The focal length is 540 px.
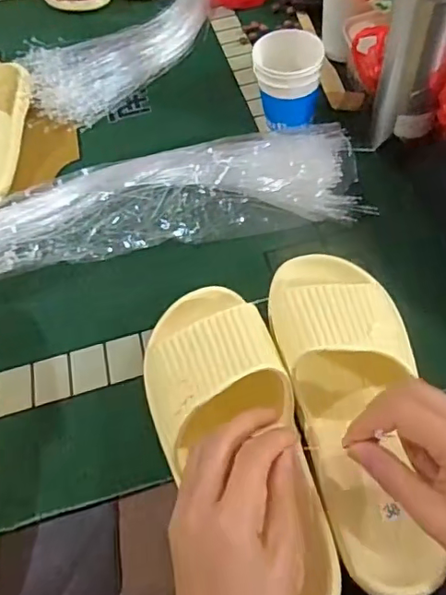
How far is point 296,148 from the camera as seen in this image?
515 mm

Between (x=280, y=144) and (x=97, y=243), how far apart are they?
203mm

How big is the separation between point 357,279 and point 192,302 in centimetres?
14.2

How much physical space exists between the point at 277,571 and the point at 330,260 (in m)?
0.246

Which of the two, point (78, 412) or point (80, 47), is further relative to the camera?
point (80, 47)

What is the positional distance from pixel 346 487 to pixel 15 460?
0.251 metres

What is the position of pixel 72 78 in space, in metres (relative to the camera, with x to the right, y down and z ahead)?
(-0.185, -0.268, 0.642)

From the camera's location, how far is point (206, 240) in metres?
0.523

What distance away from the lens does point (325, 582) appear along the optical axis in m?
0.368

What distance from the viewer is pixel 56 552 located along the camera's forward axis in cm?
41.3

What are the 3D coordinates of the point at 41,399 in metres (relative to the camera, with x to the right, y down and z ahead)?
(-0.150, 0.081, 0.473)

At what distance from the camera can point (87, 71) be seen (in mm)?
654

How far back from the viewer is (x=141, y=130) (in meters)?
0.636

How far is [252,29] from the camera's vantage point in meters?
0.711

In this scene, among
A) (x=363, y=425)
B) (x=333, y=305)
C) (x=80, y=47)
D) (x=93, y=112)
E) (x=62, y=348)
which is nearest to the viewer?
(x=363, y=425)

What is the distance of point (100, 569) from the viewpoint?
40.6 centimetres

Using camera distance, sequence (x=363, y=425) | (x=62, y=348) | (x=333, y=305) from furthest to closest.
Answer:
(x=62, y=348), (x=333, y=305), (x=363, y=425)

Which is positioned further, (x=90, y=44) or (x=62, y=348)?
(x=90, y=44)

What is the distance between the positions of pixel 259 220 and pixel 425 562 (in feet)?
0.991

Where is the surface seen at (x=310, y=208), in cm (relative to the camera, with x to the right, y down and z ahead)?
(8.3, -8.6, 50.8)

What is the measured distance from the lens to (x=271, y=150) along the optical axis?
51.5 centimetres

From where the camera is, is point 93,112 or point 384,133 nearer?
point 384,133

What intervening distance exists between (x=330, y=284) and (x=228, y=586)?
0.237 meters
